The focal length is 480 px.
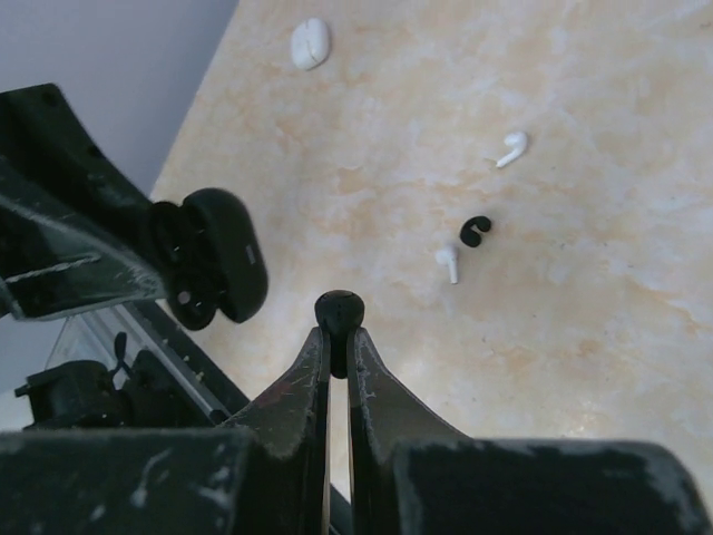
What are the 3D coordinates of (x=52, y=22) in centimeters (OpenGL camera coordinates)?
(-36.5, 29.4, -57.4)

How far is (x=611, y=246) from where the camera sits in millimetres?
330

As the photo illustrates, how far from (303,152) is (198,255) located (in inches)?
12.62

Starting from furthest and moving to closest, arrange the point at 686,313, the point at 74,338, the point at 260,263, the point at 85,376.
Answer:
the point at 74,338
the point at 85,376
the point at 686,313
the point at 260,263

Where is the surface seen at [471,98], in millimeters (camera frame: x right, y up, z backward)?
(100, 146, -416)

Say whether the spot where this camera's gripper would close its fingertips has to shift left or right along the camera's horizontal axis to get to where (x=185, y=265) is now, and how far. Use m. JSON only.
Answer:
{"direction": "left", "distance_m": 0.076}

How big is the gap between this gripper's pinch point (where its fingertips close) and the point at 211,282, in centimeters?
10.2

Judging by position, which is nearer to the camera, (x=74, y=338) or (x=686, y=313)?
(x=686, y=313)

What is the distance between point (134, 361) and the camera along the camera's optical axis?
60.3 centimetres

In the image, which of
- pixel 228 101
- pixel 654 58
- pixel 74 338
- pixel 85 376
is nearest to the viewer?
pixel 654 58

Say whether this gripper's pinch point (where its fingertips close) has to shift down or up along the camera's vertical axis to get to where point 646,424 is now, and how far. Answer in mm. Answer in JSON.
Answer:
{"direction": "down", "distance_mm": 76}

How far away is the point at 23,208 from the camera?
0.204 metres

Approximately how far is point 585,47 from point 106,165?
13.75 inches

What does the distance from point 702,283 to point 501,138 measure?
0.586 ft

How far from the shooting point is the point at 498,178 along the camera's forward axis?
0.388 meters

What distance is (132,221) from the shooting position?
238mm

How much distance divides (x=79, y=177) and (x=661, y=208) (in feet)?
1.147

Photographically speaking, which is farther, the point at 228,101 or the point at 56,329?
the point at 56,329

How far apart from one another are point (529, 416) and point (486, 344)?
0.059 meters

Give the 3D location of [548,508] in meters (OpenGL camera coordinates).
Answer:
(0.013, -0.016, -0.031)

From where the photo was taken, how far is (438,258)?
39.2 cm

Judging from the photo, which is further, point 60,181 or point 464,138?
point 464,138

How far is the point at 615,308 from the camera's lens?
1.052ft

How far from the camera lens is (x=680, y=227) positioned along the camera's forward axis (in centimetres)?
31.0

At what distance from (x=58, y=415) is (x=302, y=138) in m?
0.356

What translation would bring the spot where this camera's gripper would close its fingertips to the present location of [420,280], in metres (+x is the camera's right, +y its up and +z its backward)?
(0.058, 0.011, -0.261)

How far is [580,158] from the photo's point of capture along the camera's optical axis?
13.93 inches
